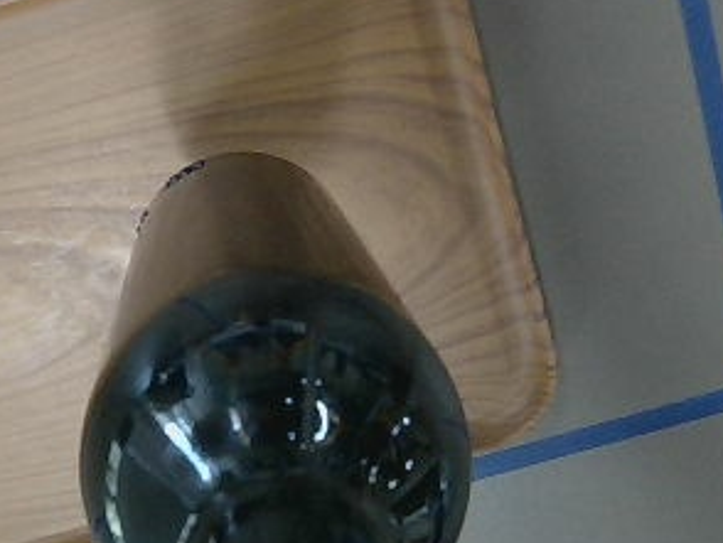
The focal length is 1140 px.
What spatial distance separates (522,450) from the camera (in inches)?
18.88

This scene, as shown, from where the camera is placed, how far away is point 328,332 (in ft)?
0.652

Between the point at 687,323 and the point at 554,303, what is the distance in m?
0.054

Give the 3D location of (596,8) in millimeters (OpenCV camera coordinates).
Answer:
(85, -96, 425)

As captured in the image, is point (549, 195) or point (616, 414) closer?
point (549, 195)

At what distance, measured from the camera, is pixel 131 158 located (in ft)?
1.382

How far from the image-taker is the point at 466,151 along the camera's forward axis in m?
0.434

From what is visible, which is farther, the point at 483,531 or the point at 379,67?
the point at 483,531

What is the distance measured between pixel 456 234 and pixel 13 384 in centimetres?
18.5

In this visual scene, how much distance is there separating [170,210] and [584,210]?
0.196m

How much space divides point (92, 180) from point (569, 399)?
0.210m

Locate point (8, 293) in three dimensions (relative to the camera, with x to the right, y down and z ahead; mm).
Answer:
(-138, 9, 433)

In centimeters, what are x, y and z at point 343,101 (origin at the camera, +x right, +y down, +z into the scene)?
(-0.7, -6.3, 42.3)

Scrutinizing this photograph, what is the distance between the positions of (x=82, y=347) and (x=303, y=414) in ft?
0.899

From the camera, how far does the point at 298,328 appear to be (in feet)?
0.650

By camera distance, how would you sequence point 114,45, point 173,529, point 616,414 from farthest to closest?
1. point 616,414
2. point 114,45
3. point 173,529

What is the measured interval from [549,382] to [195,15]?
19.6cm

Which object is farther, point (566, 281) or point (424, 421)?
point (566, 281)

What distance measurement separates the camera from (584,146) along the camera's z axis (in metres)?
0.441

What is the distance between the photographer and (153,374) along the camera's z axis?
196mm

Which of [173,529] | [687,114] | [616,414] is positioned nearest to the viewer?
[173,529]

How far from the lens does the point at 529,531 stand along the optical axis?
0.492 metres

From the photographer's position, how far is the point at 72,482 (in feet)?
1.515
